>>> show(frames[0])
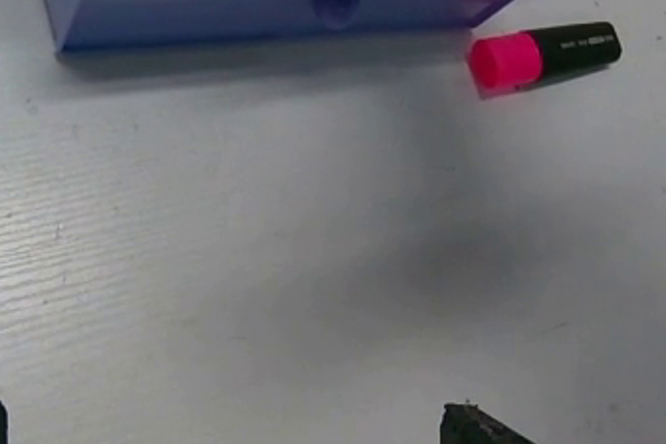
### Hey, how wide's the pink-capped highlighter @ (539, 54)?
approx. 2.7 cm

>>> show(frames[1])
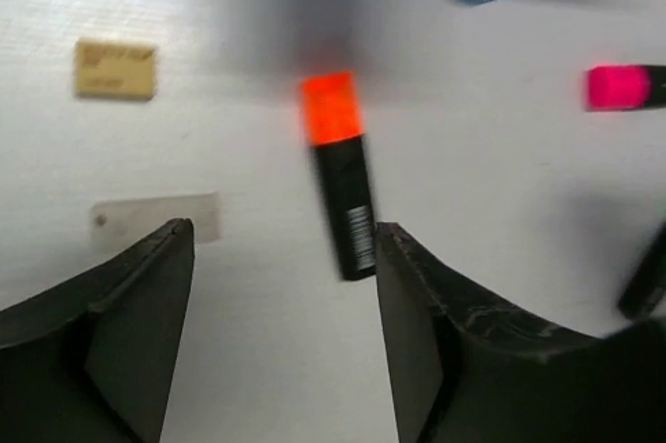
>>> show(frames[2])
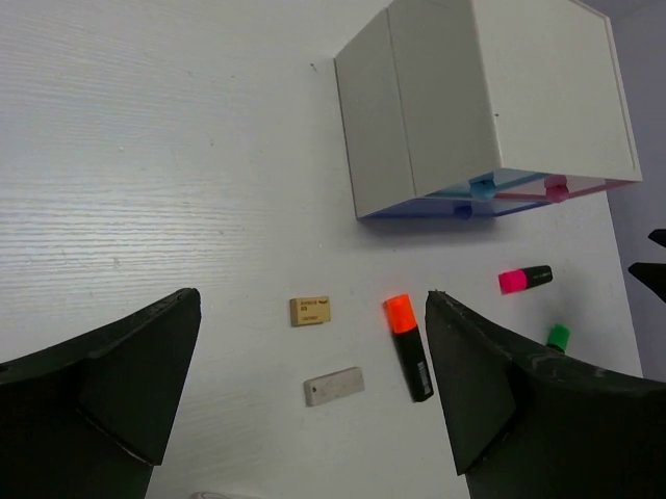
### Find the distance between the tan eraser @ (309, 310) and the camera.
approx. 34.3 cm

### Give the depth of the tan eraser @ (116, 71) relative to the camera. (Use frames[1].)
approx. 22.8 cm

